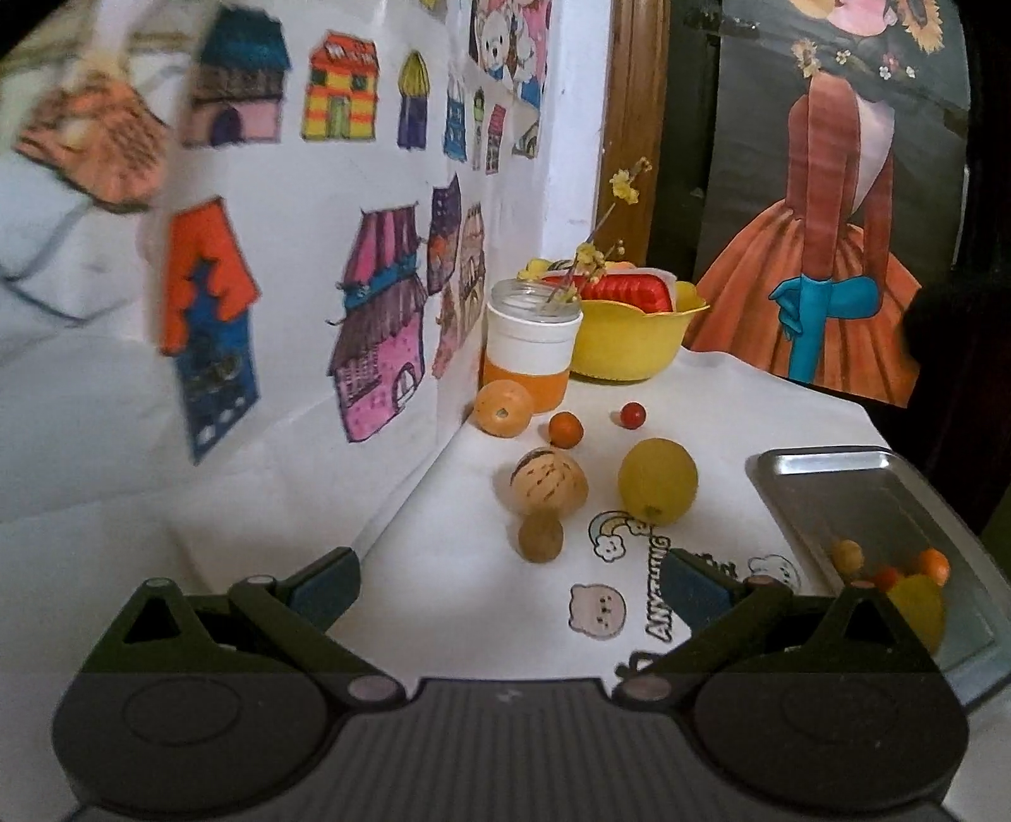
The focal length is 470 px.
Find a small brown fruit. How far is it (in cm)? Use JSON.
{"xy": [542, 536], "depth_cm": 26.3}
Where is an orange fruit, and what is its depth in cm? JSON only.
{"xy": [503, 409], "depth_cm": 37.4}
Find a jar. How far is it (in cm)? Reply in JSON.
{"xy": [533, 341], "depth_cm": 38.0}
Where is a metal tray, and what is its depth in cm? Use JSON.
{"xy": [840, 480], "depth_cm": 36.4}
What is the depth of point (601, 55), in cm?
45.8
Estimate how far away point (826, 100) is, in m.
0.533
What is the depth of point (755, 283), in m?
0.757
